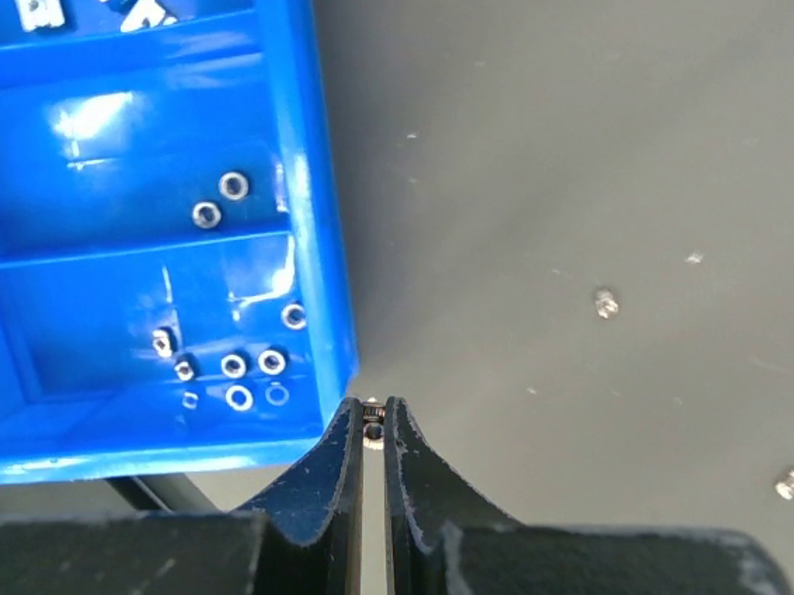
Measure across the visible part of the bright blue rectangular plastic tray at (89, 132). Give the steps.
Actual size ~ 18.5 cm
Edges: (148, 30), (148, 472)
Size in pixels = 472 - 30 = 442 px
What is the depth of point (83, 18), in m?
0.256
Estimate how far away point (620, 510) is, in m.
0.320
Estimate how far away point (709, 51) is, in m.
0.252
